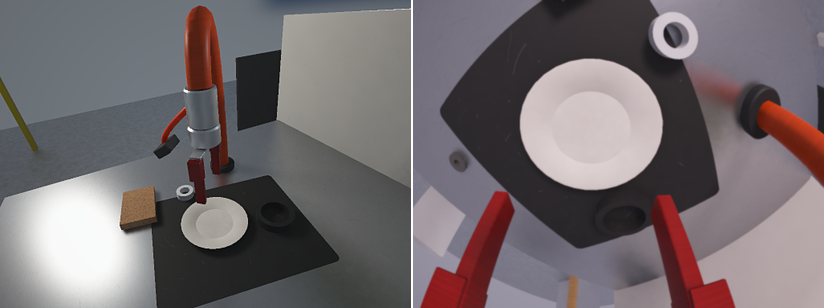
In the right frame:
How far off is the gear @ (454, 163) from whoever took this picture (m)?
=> about 0.230 m
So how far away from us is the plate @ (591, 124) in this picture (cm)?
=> about 22.7 cm
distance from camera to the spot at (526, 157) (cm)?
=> about 24.7 cm
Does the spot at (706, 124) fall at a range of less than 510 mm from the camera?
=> yes
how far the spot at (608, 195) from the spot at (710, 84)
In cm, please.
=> about 22.7 cm
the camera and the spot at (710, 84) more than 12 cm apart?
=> yes
